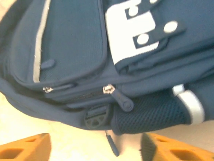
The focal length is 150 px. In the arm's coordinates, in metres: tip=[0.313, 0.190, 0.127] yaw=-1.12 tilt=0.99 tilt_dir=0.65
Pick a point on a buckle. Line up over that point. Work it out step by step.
Buckle: at (97, 117)
Spot straight below the gripper: (121, 152)
Offset right in the picture: about -0.016 m
Offset up in the picture: about 0.032 m
Picture right, in the arm's axes = (cos(yaw), sin(yaw)) = (cos(-1.12), sin(-1.12)) = (0.436, -0.900)
Picture up, in the arm's axes = (-sin(yaw), cos(yaw)) = (0.900, 0.436)
Move = offset right * picture right + offset up * picture up = -0.016 * (0.436, -0.900) + 0.032 * (0.900, 0.436) = (0.022, 0.028) m
Goal = tip + move = (0.313, 0.190) + (0.022, 0.028) = (0.335, 0.218) m
Distance to move = sqrt(0.022^2 + 0.028^2) = 0.036 m
Lined up before the move (within 0.02 m)? 0.036 >= 0.02, so no
